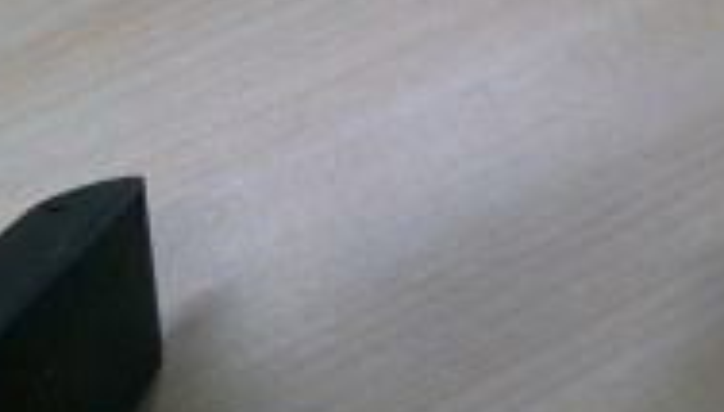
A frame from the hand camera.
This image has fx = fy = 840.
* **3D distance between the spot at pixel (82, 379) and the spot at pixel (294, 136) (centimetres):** 7
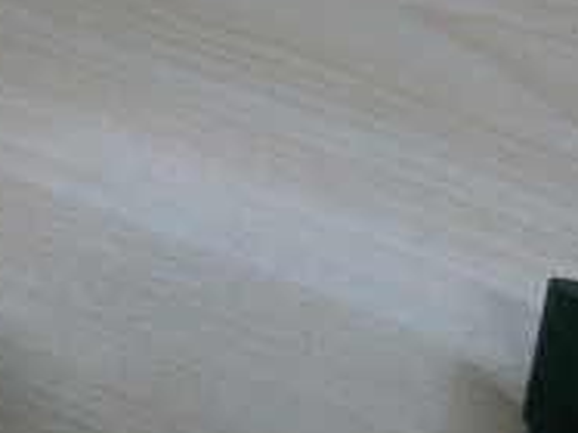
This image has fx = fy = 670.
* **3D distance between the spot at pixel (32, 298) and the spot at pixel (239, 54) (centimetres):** 4
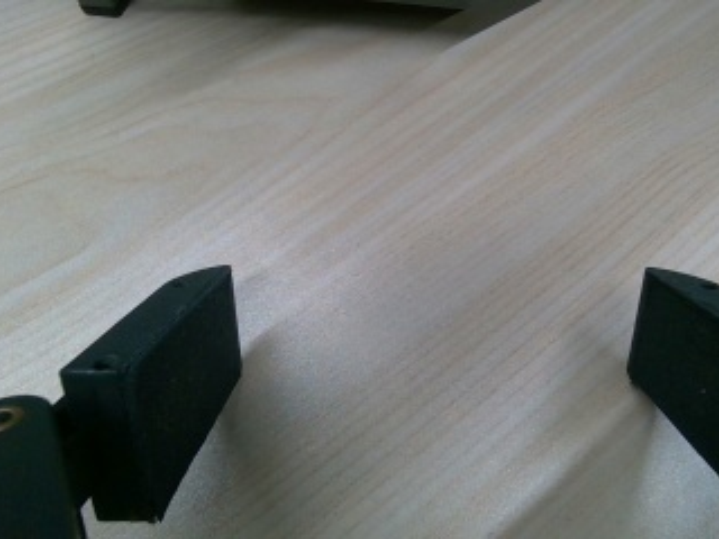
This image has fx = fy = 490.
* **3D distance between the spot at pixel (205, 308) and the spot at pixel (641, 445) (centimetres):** 10
